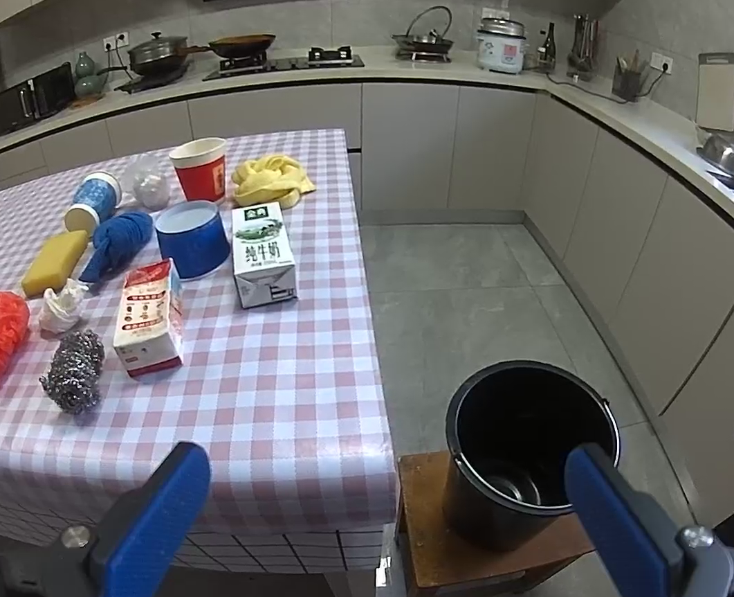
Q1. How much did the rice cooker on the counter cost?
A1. The photo can't show what the rice cooker cost, so I can't tell.

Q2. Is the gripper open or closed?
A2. The gripper is open, with its two blue jaws wide apart.

Q3. Please tell me the depth of the blue tub located at (190, 236) as seen from the camera.
A3. 38.9cm

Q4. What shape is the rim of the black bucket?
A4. The rim of the black bucket is round.

